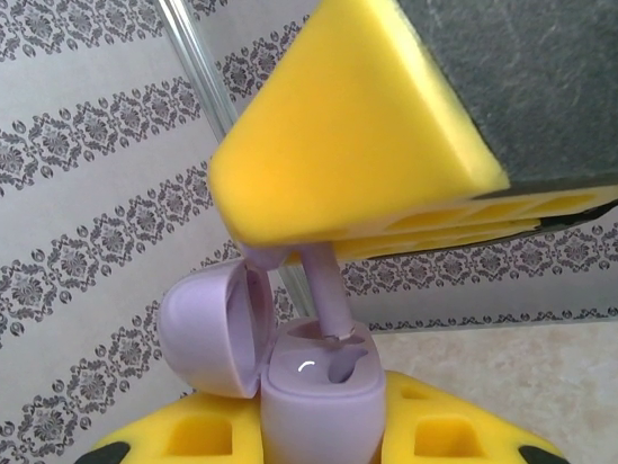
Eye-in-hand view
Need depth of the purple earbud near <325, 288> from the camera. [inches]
3.1 in
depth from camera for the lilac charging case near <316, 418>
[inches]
2.4 in
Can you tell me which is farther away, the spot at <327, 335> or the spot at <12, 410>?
The spot at <12, 410>
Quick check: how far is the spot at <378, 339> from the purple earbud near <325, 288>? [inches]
27.0 in
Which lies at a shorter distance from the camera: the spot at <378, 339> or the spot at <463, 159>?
The spot at <463, 159>
